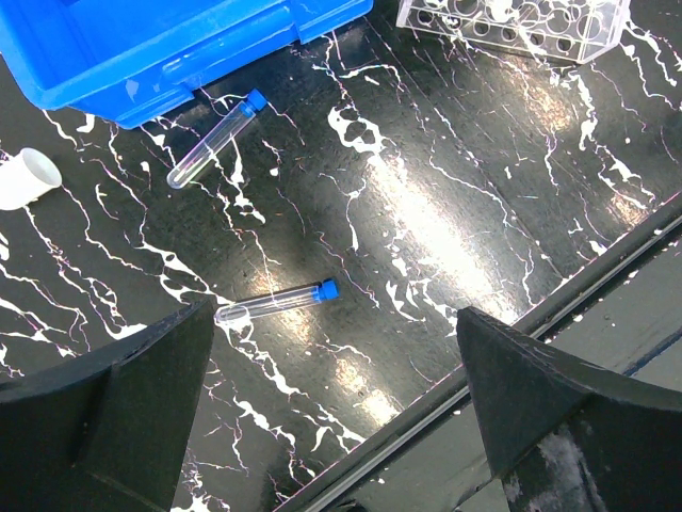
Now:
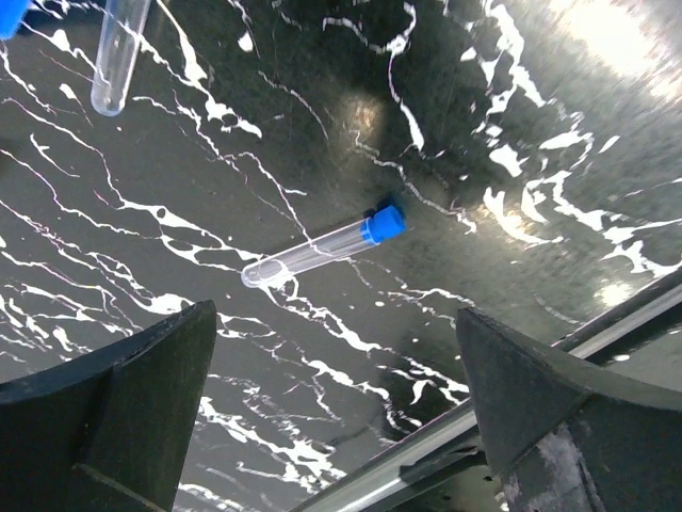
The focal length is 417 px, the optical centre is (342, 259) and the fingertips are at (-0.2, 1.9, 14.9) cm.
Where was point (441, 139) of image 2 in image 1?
[368, 247]
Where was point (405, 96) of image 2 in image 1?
[353, 220]
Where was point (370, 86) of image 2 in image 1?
[335, 210]
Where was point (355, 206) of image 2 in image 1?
[308, 278]
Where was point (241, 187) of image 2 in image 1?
[238, 251]
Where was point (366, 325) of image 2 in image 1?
[293, 371]
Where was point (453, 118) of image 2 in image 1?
[376, 237]
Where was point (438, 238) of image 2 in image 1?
[356, 308]
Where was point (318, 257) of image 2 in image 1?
[275, 309]
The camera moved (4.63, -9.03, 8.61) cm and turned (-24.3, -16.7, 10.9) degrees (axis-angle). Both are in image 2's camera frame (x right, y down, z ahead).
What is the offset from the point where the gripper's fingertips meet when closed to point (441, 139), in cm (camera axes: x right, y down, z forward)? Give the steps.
In image 1: (368, 247)
Lens distortion: small
Without the rotation = (368, 247) rotated by (24.3, 16.7, -10.9) degrees = (486, 29)
Parallax in y = 29 - 139 = -110 px
Pixels from centre = 29 - 259 = -230 px
Depth = (focal length * move down - pixels from centre * move ahead) / parallax = (417 * (-9.03) - (-230) * 8.61) / (-110) = (-3765.51 - (-1980.3)) / (-110) = -1785.21 / (-110) = 16.2 cm
Right of the camera = (x - centre x) * depth / focal length = (441 - 342) * 16.2 / 417 = 3.8 cm
Down from the camera = (y - centre y) * depth / focal length = (139 - 259) * 16.2 / 417 = -4.7 cm
Offset = (right, down, depth) - fingertips = (3.8, -4.7, 16.2) - (-0.2, 1.9, 14.9) = (4.0, -6.6, 1.3) cm
Is that point where the fingertips would close? no
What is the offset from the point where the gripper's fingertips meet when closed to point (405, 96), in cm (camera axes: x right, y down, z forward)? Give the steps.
In image 1: (353, 220)
Lens distortion: small
Without the rotation = (353, 220) rotated by (24.3, 16.7, -10.9) degrees = (463, -2)
Parallax in y = -2 - 96 = -98 px
Pixels from centre = -2 - 259 = -261 px
Depth = (focal length * move down - pixels from centre * move ahead) / parallax = (417 * (-9.03) - (-261) * 8.61) / (-98) = (-3765.51 - (-2247.21)) / (-98) = -1518.3 / (-98) = 15.5 cm
Right of the camera = (x - centre x) * depth / focal length = (405 - 342) * 15.5 / 417 = 2.3 cm
Down from the camera = (y - centre y) * depth / focal length = (96 - 259) * 15.5 / 417 = -6.1 cm
Offset = (right, down, depth) - fingertips = (2.3, -6.1, 15.5) - (-0.2, 1.9, 14.9) = (2.5, -8.0, 0.6) cm
Is that point where the fingertips would close? no
